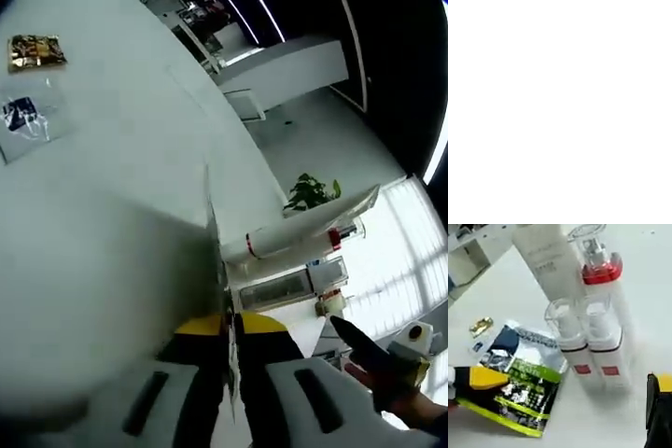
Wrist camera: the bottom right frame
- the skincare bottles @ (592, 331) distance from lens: 17 centimetres
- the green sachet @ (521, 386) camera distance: 27 centimetres
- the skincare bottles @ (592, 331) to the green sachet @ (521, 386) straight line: 14 centimetres
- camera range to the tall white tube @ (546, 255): 20 centimetres
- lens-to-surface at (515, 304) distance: 51 centimetres
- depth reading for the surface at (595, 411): 23 centimetres
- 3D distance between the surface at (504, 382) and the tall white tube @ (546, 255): 16 centimetres
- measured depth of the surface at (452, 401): 25 centimetres
